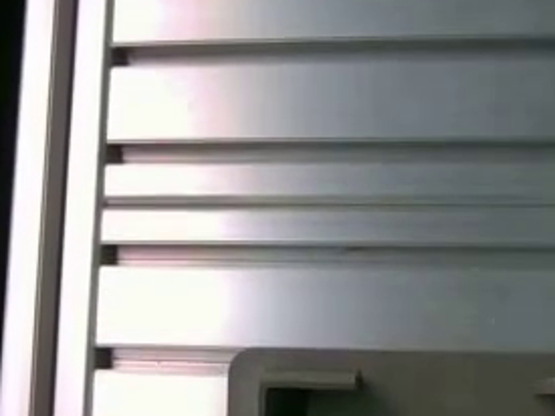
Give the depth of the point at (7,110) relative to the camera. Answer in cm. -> Somewhere near 125.2 centimetres.
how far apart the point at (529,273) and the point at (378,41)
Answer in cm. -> Roughly 10.4 centimetres in a straight line.
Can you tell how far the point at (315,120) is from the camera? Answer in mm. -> Roughly 308 millimetres.
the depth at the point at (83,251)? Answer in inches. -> 12.1 inches from the camera.
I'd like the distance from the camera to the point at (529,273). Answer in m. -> Roughly 0.286 metres.
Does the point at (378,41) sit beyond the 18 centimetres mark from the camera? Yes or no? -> yes
